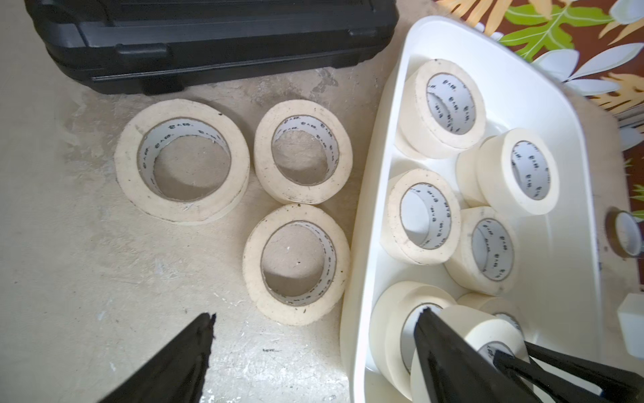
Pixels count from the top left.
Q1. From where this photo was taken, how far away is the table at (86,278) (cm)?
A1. 20.8 cm

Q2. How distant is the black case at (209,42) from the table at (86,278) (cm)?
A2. 23.5 cm

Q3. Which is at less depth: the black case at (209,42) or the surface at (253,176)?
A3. the black case at (209,42)

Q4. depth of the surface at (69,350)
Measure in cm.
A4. 19.6 cm

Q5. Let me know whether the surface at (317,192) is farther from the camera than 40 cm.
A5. nope

